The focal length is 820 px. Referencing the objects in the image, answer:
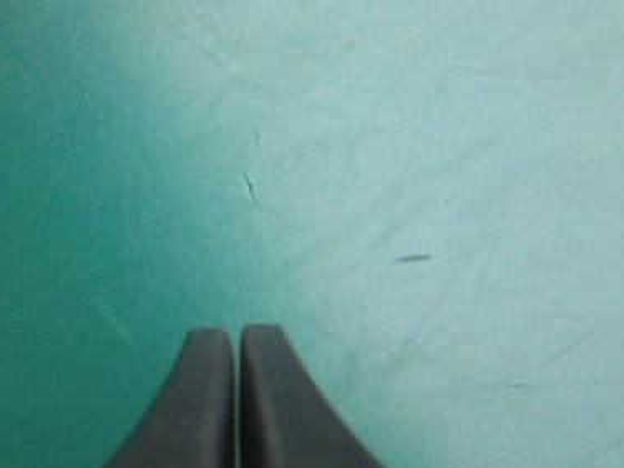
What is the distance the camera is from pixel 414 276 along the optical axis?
0.222 meters

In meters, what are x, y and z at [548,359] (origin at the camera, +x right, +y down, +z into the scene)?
(0.059, 0.031, 0.217)

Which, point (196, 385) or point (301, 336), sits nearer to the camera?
point (196, 385)

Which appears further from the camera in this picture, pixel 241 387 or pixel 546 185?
pixel 546 185

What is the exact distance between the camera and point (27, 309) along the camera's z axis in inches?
8.95

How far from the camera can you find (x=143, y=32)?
24.4 centimetres

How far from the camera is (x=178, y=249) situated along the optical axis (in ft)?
0.749

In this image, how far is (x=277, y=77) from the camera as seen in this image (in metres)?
0.237

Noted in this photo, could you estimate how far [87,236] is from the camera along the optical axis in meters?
0.231

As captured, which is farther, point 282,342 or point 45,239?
point 45,239

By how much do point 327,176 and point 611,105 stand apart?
7.7 centimetres

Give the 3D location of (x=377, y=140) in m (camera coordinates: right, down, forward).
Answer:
(0.018, -0.026, 0.232)

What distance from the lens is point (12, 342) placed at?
8.87 inches

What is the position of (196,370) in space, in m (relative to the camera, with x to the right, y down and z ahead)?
(-0.014, 0.017, 0.101)

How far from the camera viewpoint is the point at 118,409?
219 millimetres

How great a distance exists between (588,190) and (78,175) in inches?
5.54

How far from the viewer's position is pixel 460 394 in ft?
0.710

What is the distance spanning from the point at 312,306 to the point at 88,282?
6.3cm

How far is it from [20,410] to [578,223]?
15.6cm

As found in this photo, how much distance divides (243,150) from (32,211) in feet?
0.211
